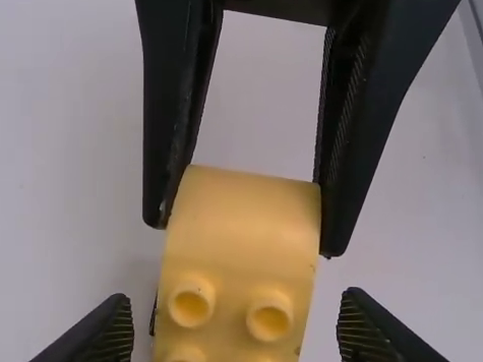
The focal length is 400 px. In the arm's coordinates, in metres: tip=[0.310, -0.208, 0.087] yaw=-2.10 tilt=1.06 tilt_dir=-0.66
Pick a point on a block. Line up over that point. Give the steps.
Block: at (237, 278)
Spot straight below the gripper: (237, 312)
Gap right in the image ≈ -0.005 m
Gap up in the image ≈ 0.001 m
Image right, in the arm's axes = (cos(yaw), sin(yaw)) = (cos(-2.10), sin(-2.10)) = (-0.505, -0.863)
Image up, in the arm's axes = (-sin(yaw), cos(yaw)) = (0.863, -0.505)
Move = gap right × image right + gap up × image up = -0.005 × (-0.505, -0.863) + 0.001 × (0.863, -0.505) = (0.003, 0.004) m
Goal = tip + move = (0.310, -0.208) + (0.003, 0.004) = (0.313, -0.204) m
Distance to move = √(0.003² + 0.004²) = 0.005 m
Already lined up (within 0.02 m)? 0.005 < 0.02, so yes
